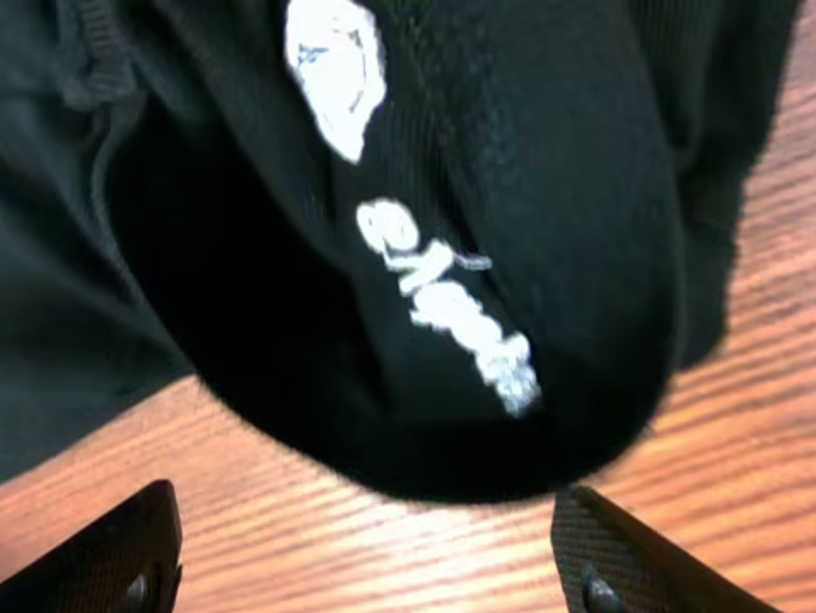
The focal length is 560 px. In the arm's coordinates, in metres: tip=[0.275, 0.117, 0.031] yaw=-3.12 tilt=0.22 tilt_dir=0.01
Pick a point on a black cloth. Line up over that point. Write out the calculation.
Black cloth: at (567, 168)
Spot straight below the gripper: (419, 376)
Error right in the picture ≈ 0.026 m
Error up in the picture ≈ 0.053 m
Picture right, in the arm's axes = (cos(yaw), sin(yaw)) = (cos(-3.12), sin(-3.12)) = (-1.000, -0.022)
Picture up, in the arm's axes = (-sin(yaw), cos(yaw)) = (0.022, -1.000)
Move = error right · picture right + error up · picture up = 0.026 · (-1.000, -0.022) + 0.053 · (0.022, -1.000) = (-0.025, -0.054) m
Goal = tip + move = (0.275, 0.117) + (-0.025, -0.054) = (0.250, 0.063) m
Distance to move = √((-0.025)² + (-0.054)²) = 0.060 m
Lined up already (within 0.02 m)? 0.060 ≥ 0.02, so no
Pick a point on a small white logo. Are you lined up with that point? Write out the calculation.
Small white logo: at (446, 309)
Spot straight below the gripper: (419, 376)
Error right in the picture ≈ 0.008 m
Error up in the picture ≈ 0.027 m
Picture right, in the arm's axes = (cos(yaw), sin(yaw)) = (cos(-3.12), sin(-3.12)) = (-1.000, -0.022)
Picture up, in the arm's axes = (-sin(yaw), cos(yaw)) = (0.022, -1.000)
Move = error right · picture right + error up · picture up = 0.008 · (-1.000, -0.022) + 0.027 · (0.022, -1.000) = (-0.007, -0.027) m
Goal = tip + move = (0.275, 0.117) + (-0.007, -0.027) = (0.268, 0.090) m
Distance to move = √((-0.007)² + (-0.027)²) = 0.028 m
Lined up (within 0.02 m)? 0.028 ≥ 0.02, so no
